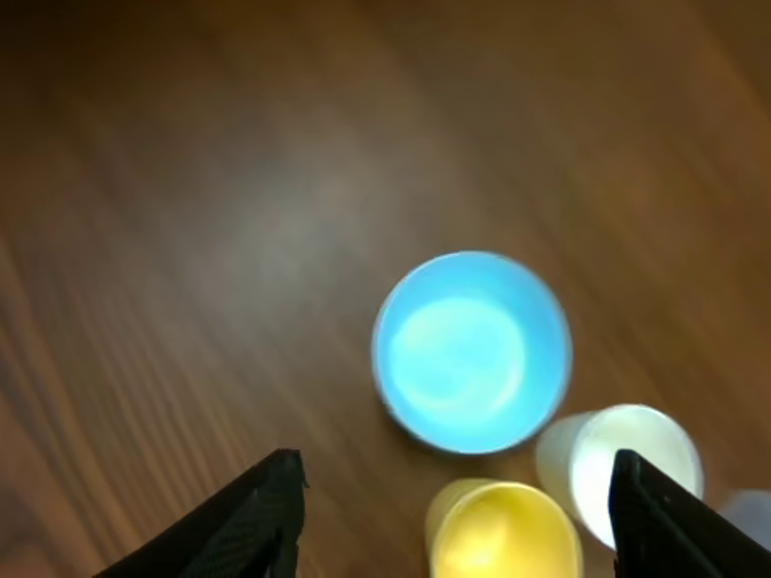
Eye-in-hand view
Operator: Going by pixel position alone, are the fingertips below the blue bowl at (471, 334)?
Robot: Yes.
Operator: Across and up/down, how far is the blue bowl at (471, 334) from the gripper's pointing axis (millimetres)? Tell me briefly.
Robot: Shift 7 millimetres right and 111 millimetres down.
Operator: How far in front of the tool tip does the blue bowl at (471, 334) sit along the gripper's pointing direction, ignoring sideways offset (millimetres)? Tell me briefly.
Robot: Roughly 235 millimetres.
